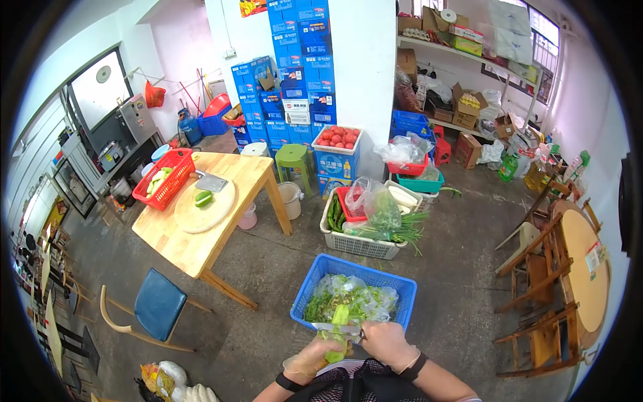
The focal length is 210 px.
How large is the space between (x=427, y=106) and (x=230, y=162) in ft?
6.813

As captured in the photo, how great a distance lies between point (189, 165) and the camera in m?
0.946

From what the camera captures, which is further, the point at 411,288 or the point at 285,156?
the point at 285,156

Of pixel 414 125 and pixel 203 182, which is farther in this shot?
pixel 414 125

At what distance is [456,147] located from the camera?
1890mm

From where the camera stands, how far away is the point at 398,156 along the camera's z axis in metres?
1.268

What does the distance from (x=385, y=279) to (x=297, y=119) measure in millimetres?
1245

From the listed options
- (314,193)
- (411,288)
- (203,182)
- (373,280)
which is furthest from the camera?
(314,193)

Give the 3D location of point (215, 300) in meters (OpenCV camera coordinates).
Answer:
(-0.690, 0.623, 1.106)

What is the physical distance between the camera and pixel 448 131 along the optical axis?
201.2cm

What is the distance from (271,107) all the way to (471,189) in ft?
6.898

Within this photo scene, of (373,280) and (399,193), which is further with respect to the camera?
(399,193)

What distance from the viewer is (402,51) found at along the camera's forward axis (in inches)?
60.07

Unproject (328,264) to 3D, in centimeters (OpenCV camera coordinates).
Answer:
(3.8, 33.6, 113.8)

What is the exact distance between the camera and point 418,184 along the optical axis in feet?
4.423

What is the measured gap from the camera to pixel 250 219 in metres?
1.450

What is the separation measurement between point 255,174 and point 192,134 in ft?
5.009

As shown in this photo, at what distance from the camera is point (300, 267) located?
137.6 centimetres

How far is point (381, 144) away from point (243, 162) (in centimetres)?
93.9

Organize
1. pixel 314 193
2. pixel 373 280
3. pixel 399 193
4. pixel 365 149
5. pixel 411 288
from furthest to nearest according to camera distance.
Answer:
pixel 314 193
pixel 365 149
pixel 399 193
pixel 373 280
pixel 411 288

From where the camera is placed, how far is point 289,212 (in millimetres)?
1502

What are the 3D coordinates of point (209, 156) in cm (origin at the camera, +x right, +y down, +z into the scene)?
(-67.5, -29.4, 108.2)

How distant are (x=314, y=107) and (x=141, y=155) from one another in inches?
63.10
